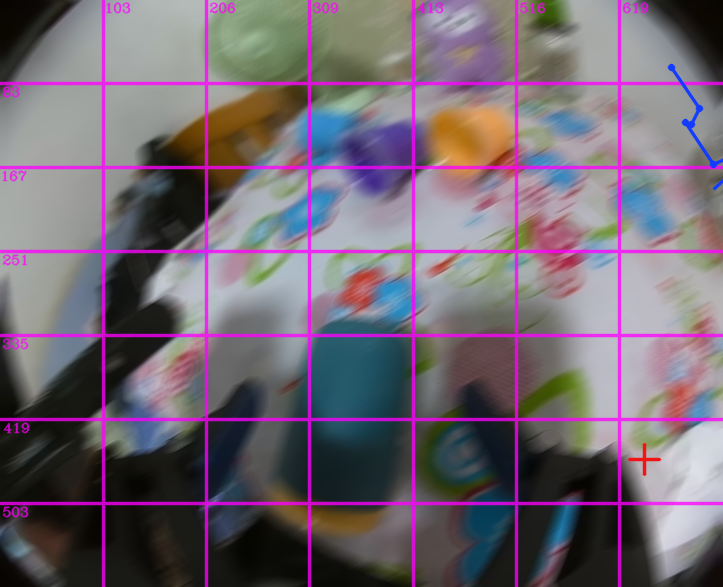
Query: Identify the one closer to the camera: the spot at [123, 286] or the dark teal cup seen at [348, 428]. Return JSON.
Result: {"answer": "dark teal cup seen at [348, 428]"}
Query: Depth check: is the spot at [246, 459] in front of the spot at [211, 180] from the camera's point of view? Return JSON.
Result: {"answer": true}
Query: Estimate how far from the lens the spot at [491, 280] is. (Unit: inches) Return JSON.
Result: {"answer_in": 7.2}
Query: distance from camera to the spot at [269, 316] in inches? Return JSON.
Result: {"answer_in": 9.8}
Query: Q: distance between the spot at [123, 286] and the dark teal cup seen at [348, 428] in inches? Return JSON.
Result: {"answer_in": 48.4}
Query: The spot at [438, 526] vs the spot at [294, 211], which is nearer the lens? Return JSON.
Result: {"answer": "spot at [438, 526]"}
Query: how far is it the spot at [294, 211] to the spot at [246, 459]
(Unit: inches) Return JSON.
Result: {"answer_in": 10.7}
